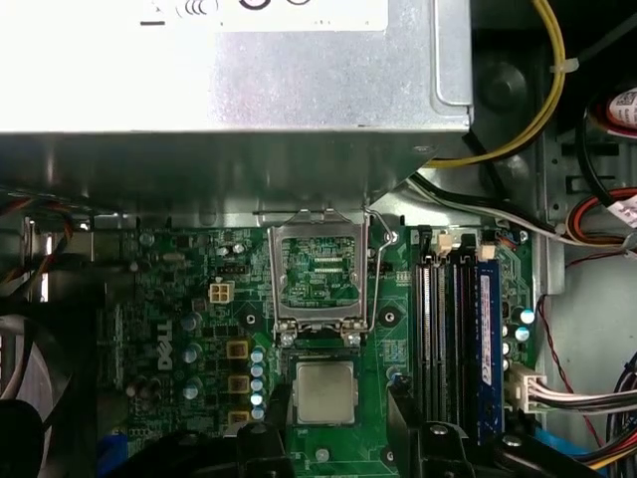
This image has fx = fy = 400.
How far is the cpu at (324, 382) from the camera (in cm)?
21.2
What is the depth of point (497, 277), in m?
0.185
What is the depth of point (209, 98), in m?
0.073
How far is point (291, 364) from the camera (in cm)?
20.9
